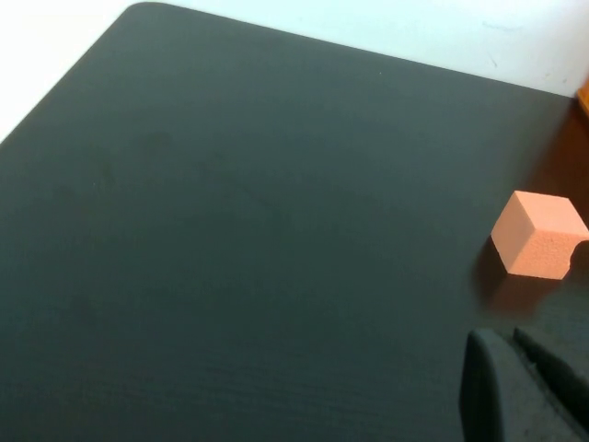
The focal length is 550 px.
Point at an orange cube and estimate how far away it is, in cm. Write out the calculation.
Pixel: (538, 234)
Opposite edges: (492, 228), (579, 242)
Apparent size = √((579 - 492)² + (242 - 228)²) = 88 px
Real size ≈ 5.2 cm
Depth = focal length · real size / apparent size = 550 · 5.2 / 88 = 32.5 cm
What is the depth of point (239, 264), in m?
0.30
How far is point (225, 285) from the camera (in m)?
0.28
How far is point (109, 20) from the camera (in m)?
0.52
